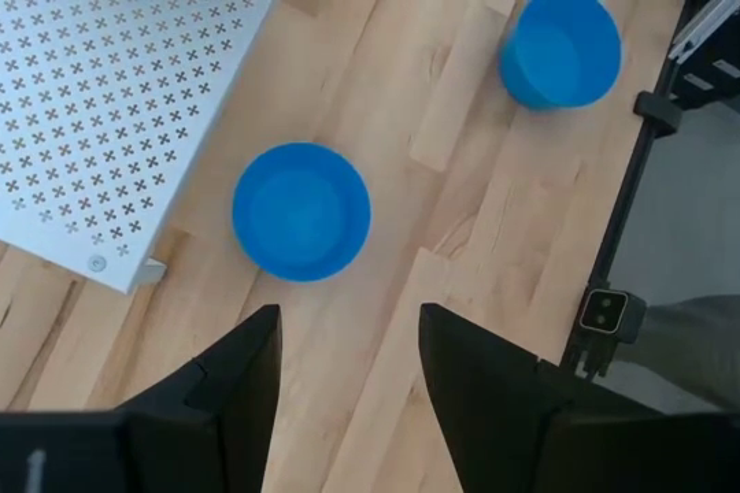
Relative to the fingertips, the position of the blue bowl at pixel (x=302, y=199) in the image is higher.
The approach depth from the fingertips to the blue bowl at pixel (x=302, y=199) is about 31.8cm.
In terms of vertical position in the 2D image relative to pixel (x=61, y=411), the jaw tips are further up.
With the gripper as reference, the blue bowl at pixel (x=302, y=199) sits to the left.
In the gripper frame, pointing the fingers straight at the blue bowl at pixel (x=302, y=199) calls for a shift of 2.2cm left and 4.3cm down.
